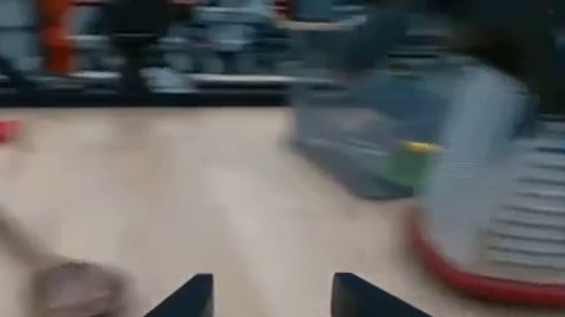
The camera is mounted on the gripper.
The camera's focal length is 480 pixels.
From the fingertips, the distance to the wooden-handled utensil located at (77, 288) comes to 21.2 cm.
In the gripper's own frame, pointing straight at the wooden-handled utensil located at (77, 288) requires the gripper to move down.
